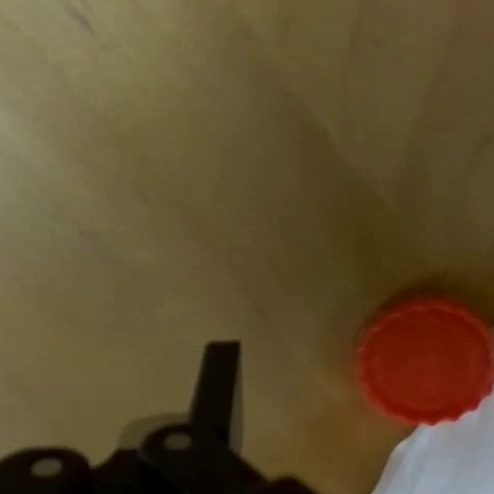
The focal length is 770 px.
gripper aperture needed for the red disc @ (428, 358) in centimetres? about 3.3 centimeters
Tell me how far into the scene the red disc @ (428, 358) sits, measured from the camera. Answer in centimetres. about 17.4 centimeters
